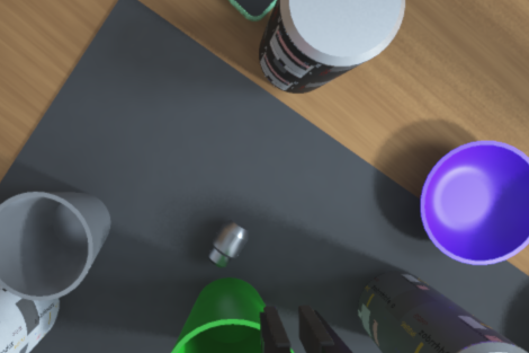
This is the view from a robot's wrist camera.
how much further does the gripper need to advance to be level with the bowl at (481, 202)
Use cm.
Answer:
16.9 cm.
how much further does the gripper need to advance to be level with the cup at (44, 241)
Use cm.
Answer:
15.9 cm.
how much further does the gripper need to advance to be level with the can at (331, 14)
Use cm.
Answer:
5.0 cm.
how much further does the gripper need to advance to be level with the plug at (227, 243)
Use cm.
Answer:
15.3 cm.
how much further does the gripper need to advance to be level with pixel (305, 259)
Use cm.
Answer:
17.8 cm.
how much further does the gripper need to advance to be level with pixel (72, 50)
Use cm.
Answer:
17.4 cm.
